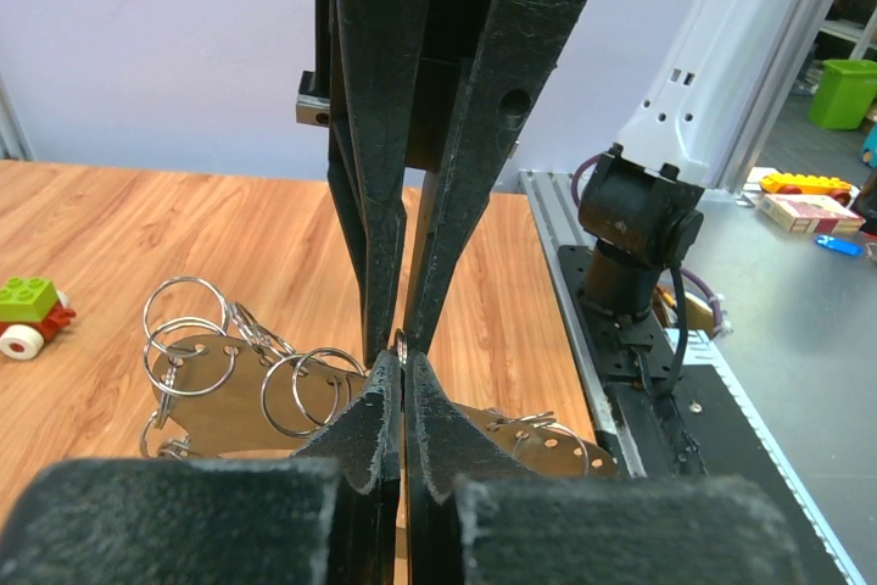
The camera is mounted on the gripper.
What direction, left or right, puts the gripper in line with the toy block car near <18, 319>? Left
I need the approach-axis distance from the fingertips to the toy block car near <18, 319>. 6 inches
